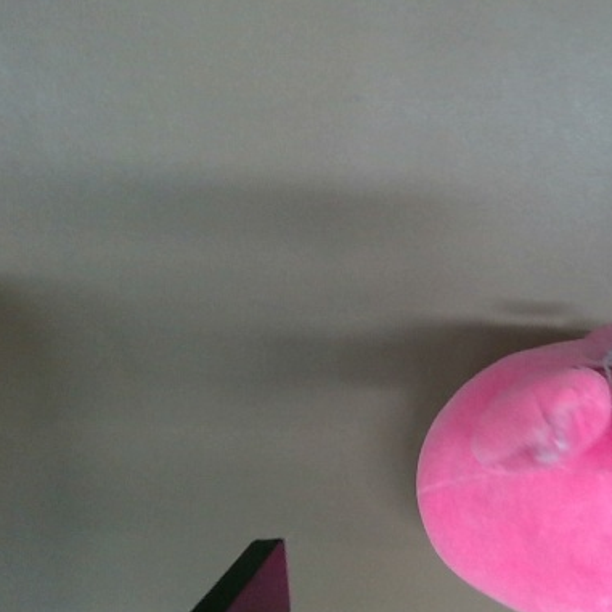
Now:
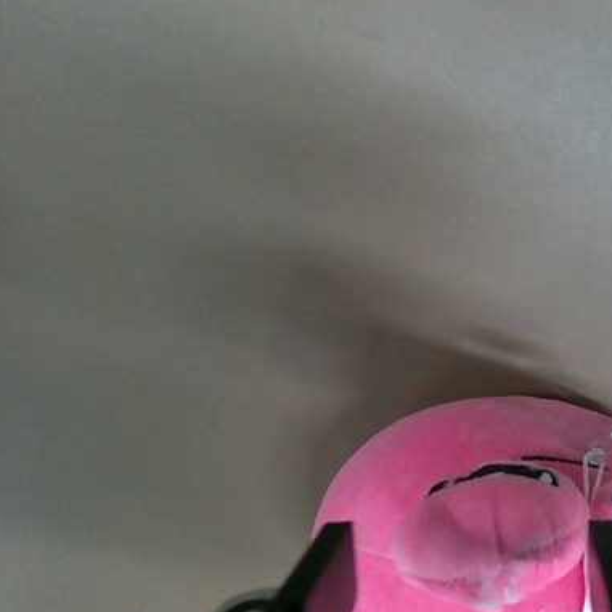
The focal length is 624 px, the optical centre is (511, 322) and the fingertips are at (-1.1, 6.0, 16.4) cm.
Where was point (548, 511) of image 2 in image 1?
[572, 383]
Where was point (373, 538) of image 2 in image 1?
[462, 468]
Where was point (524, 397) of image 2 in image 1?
[554, 343]
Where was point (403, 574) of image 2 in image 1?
[487, 465]
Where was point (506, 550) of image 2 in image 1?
[549, 415]
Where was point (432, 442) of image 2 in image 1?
[487, 389]
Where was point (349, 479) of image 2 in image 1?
[432, 440]
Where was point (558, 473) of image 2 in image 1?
[582, 364]
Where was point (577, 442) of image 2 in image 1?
[596, 354]
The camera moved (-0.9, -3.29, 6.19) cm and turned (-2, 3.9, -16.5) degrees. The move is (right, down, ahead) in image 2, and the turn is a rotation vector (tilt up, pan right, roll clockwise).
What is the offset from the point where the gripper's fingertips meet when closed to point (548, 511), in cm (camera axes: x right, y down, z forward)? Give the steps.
Match in image 1: (572, 383)
Lens distortion: small
Corrected for the turn = (572, 383) rotated by (2, -3.9, 16.5) degrees = (513, 370)
Shift in y = 370 - 511 = -141 px
Pixels from centre = 370 - 322 = 48 px
Depth = (focal length * move down - pixels from centre * move ahead) / shift = (624 * (-3.29) - 48 * 6.19) / (-141) = (-2052.96 - 297.12) / (-141) = -2350.08 / (-141) = 16.7 cm
Right of the camera = (x - centre x) * depth / focal length = (548 - 511) * 16.7 / 624 = 1.0 cm
Down from the camera = (y - centre y) * depth / focal length = (511 - 322) * 16.7 / 624 = 5.1 cm
Offset = (right, down, depth) - fingertips = (1.0, 5.1, 16.7) - (-1.1, 6.0, 16.4) = (2.1, -0.9, 0.3) cm
Would closing now pinch that exact spot? maybe
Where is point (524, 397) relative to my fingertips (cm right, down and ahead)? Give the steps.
Match in image 1: (554, 343)
Lens distortion: small
Corrected for the turn = (554, 343) rotated by (2, -3.9, 16.5) degrees = (507, 327)
Shift in y = 327 - 397 = -70 px
Pixels from centre = 327 - 322 = 5 px
Depth = (focal length * move down - pixels from centre * move ahead) / shift = (624 * (-3.29) - 5 * 6.19) / (-70) = (-2052.96 - 30.95) / (-70) = -2083.91 / (-70) = 29.8 cm
Right of the camera = (x - centre x) * depth / focal length = (524 - 511) * 29.8 / 624 = 0.6 cm
Down from the camera = (y - centre y) * depth / focal length = (397 - 322) * 29.8 / 624 = 3.6 cm
Offset = (right, down, depth) - fingertips = (0.6, 3.6, 29.8) - (-1.1, 6.0, 16.4) = (1.7, -2.4, 13.4) cm
Would closing now pinch that exact spot? no
